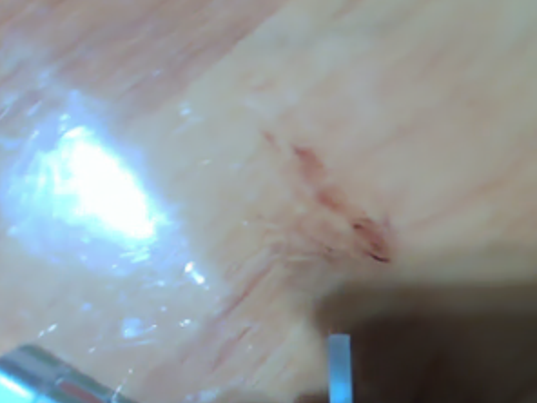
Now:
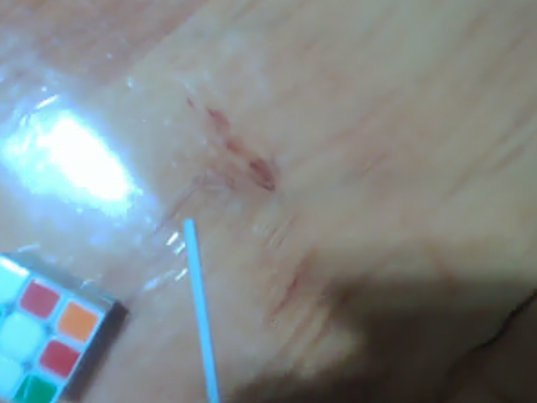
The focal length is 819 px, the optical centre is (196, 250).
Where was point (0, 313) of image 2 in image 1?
out of view
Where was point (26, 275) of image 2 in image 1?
[30, 394]
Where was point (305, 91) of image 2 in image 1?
[432, 123]
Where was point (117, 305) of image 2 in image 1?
out of view
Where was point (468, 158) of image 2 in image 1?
out of view
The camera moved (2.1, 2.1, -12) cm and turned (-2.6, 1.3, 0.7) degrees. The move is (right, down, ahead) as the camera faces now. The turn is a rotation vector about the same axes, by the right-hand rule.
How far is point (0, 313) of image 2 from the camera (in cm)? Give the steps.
Match in image 1: out of view, so can't triangulate
Depth by eye: about 35.3 cm
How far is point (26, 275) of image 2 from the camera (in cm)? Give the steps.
Match in image 1: (30, 394)
Lens distortion: small
With the camera's turn undone = (30, 394) rotated by (2.6, -1.3, -0.7) degrees = (13, 359)
Shift in y = 359 - 275 = 84 px
Pixels from centre = 359 - 250 = 109 px
Depth = (focal length * move down - pixels from centre * move ahead) / shift = (819 * 2.1 - 109 * (-12)) / 84 = (1719.9 - (-1308)) / 84 = 3027.9 / 84 = 36.0 cm
